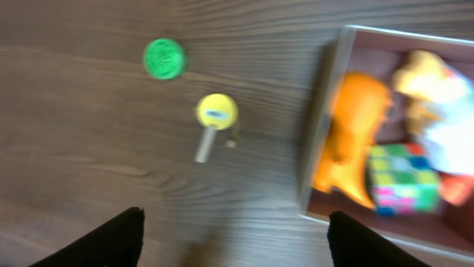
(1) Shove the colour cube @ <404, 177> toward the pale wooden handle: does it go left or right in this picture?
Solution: left
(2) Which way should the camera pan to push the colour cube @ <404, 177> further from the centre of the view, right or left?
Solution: left
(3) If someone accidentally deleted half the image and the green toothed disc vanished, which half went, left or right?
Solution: left
